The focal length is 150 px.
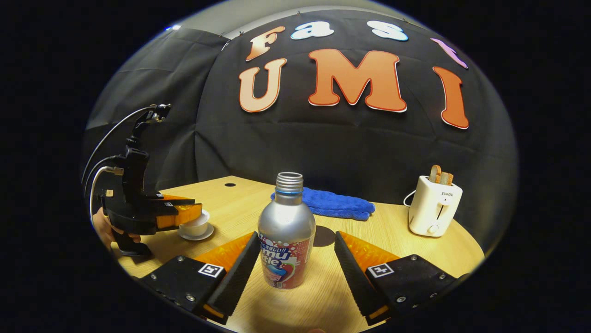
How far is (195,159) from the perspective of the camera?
0.74 m

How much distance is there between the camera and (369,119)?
396 mm

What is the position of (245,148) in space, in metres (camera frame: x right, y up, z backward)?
(-0.229, 0.109, -0.628)

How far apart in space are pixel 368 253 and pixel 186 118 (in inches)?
40.29

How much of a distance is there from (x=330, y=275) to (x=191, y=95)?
1132mm

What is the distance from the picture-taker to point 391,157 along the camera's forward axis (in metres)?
0.40

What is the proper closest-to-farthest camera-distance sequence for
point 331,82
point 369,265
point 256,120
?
point 369,265 < point 331,82 < point 256,120

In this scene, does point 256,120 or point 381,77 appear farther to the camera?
point 256,120

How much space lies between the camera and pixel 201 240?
21.4 centimetres

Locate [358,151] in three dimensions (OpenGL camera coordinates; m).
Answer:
(0.202, 0.070, -0.445)

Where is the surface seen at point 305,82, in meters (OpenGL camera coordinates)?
(0.035, 0.368, -0.455)

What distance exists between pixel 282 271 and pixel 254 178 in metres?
0.58

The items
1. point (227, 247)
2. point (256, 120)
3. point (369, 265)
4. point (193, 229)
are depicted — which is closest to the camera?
point (369, 265)

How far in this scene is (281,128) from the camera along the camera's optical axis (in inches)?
21.36

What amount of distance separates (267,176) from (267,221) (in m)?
0.53

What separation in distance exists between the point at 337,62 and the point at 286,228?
1.924 ft

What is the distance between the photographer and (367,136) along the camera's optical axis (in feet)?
1.37

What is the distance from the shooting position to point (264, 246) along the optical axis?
116mm

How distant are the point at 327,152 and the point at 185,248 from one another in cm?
50.0

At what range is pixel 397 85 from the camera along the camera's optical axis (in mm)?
315

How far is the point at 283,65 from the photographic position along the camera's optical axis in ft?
1.54

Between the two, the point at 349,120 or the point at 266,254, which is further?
the point at 349,120

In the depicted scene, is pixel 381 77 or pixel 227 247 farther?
pixel 381 77
